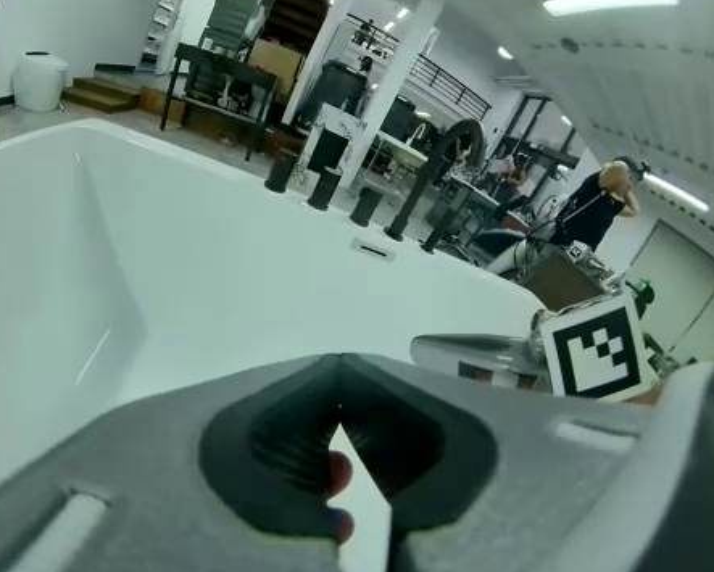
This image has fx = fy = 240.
<question>Depth of pixel (395, 155) from the viewer, in m? Tell me briefly.</question>
<answer>The camera is 2.61m from pixel (395, 155).</answer>
<question>Quick sanity check: pixel (279, 139) more than 1m out from the camera? Yes or no?</question>
<answer>Yes.</answer>
<question>Pixel (418, 81): less than 10m from camera? Yes or no?</question>
<answer>Yes.</answer>
<question>Need depth of pixel (189, 142) from the camera. Answer in m. Tell me briefly.</question>
<answer>1.71m or so.</answer>
<question>If you stretched a string from pixel (236, 315) straight to pixel (400, 123), how long would it be, in m? Tell me briefly.</question>
<answer>Somewhere around 3.06m.</answer>
<question>Pixel (400, 123) is how far from the camera, in m? Tell me briefly.</question>
<answer>It's 2.61m away.</answer>
<question>Need depth of pixel (236, 315) from the camera. Answer in m. Tell me briefly.</question>
<answer>It's about 0.57m away.</answer>
<question>depth from camera for pixel (408, 126)
Answer in m. Tell me briefly.</question>
<answer>That's 2.71m.</answer>
